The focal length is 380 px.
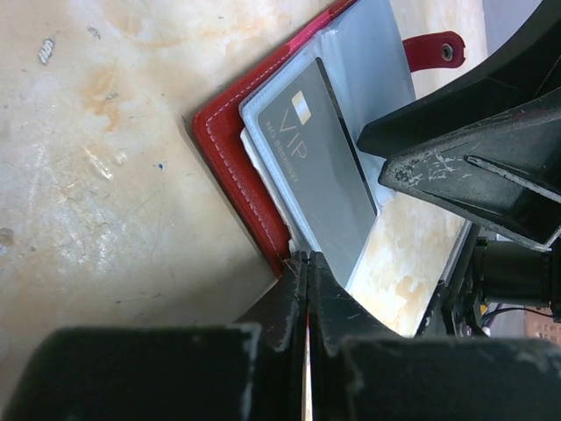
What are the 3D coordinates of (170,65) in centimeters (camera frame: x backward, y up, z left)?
(-11.2, 4.2, 3.2)

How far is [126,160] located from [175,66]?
0.108 feet

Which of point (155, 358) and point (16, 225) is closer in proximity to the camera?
point (155, 358)

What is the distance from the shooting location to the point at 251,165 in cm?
12.6

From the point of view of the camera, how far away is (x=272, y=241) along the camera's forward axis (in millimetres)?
136

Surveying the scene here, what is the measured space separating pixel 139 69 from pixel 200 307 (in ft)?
0.23

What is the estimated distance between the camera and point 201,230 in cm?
12.0

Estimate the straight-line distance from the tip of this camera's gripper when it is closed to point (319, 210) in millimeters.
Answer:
20

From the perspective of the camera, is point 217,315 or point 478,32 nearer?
point 217,315

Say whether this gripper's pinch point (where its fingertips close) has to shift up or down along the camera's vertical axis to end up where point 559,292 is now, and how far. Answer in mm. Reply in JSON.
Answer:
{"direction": "down", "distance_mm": 51}

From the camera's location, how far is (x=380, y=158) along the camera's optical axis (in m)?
0.20

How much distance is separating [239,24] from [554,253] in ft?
1.12

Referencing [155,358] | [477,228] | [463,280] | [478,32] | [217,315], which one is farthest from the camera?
[478,32]

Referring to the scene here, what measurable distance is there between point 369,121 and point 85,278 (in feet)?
0.48

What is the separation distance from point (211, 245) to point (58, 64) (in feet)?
0.21

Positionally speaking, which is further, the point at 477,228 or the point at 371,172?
the point at 477,228

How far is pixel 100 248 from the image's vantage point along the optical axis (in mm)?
96

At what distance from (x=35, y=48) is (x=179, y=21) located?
4.2 centimetres

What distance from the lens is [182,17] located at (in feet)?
0.38

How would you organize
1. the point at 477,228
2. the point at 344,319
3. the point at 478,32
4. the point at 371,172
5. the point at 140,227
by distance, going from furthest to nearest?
1. the point at 478,32
2. the point at 477,228
3. the point at 371,172
4. the point at 140,227
5. the point at 344,319

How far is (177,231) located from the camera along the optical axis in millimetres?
114

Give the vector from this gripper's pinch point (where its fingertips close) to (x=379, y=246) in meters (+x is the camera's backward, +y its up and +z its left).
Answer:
(-0.070, -0.001, -0.048)

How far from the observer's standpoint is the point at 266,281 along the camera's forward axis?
0.471ft

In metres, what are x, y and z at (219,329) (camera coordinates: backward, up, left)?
(-0.034, -0.011, 0.005)

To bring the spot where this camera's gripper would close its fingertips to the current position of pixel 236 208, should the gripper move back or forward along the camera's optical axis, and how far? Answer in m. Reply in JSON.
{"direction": "back", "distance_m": 0.018}

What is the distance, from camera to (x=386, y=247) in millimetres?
226

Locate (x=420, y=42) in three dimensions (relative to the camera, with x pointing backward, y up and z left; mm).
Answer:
(-217, 99, -83)
